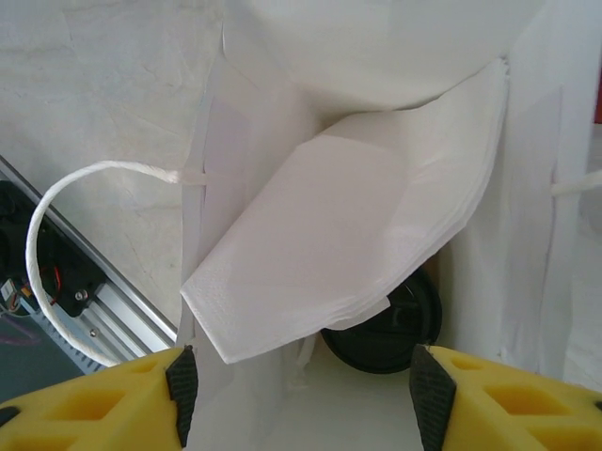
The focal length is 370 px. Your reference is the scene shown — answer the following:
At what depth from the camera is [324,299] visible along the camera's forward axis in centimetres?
13.8

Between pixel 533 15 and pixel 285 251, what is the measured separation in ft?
0.403

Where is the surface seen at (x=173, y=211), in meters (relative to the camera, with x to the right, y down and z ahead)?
(-0.144, -0.017, 0.431)

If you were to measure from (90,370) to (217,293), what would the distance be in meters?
0.434

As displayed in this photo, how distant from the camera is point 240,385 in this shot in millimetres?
186

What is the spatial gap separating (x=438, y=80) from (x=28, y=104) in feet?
1.687

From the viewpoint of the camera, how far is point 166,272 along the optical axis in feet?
1.429

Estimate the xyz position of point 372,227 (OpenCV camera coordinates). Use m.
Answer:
(0.035, 0.000, 0.170)

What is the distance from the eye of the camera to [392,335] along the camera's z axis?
0.256 meters

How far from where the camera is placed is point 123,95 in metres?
0.442

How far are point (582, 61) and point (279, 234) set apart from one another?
0.117 m

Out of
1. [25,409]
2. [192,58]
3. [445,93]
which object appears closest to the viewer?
[25,409]

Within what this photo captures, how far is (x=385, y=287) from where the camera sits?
0.143 metres

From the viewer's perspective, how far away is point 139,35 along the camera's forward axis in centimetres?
43.5

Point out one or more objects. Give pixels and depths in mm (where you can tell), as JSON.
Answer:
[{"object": "takeout coffee", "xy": [390, 333], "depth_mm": 256}, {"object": "white cord handle", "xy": [32, 241]}, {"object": "aluminium rail", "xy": [104, 301], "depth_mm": 456}]

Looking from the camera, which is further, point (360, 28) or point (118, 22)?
point (118, 22)

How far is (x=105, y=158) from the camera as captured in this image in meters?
0.450
